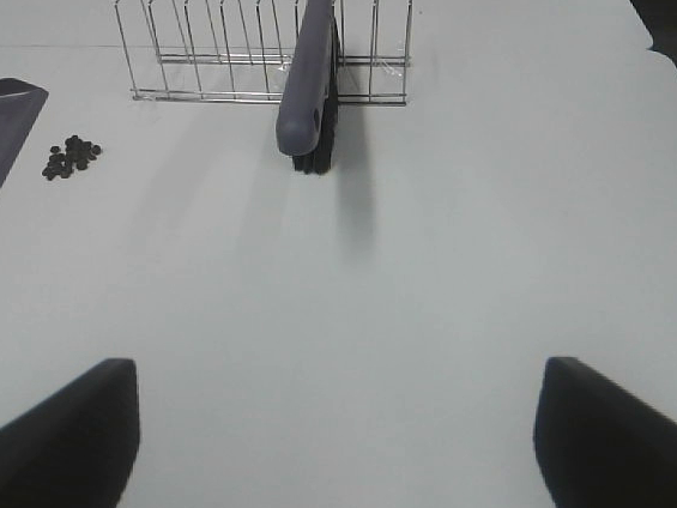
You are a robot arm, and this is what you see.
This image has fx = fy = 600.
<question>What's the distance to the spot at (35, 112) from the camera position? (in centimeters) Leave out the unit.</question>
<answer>64.1</answer>
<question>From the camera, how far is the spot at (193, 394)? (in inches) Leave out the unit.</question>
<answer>16.1</answer>
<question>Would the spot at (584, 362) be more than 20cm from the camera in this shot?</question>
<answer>Yes.</answer>
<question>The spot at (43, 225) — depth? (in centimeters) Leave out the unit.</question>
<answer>52.6</answer>
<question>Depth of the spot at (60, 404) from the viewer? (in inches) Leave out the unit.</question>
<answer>3.8</answer>
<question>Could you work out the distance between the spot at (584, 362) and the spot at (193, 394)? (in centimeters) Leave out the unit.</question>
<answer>26.8</answer>
